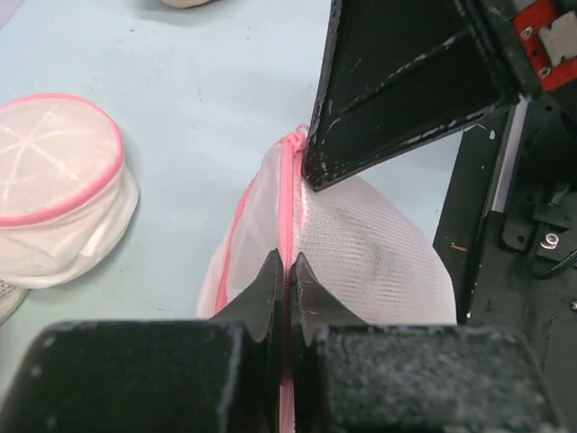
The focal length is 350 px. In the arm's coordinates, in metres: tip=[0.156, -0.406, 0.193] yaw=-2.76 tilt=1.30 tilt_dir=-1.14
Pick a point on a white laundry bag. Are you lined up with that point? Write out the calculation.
White laundry bag: pixel (68, 191)
Spot straight below the gripper: (287, 261)
Gap right in the image: about -0.223 m
Gap up in the image: about 0.109 m
Image right, in the arm's axes = (cos(yaw), sin(yaw)) = (cos(-2.76), sin(-2.76)) = (-0.928, -0.372)
Image up, in the arm's axes = (-sin(yaw), cos(yaw)) = (0.372, -0.928)
Move = gap right * image right + gap up * image up = -0.223 * (-0.928, -0.372) + 0.109 * (0.372, -0.928) = (0.247, -0.018) m
New position = tip + move = (0.156, -0.406) + (0.247, -0.018) = (0.403, -0.424) m
Distance to move = sqrt(0.247^2 + (-0.018)^2) = 0.248 m
Lined up (within 0.02 m)? 0.248 >= 0.02, so no
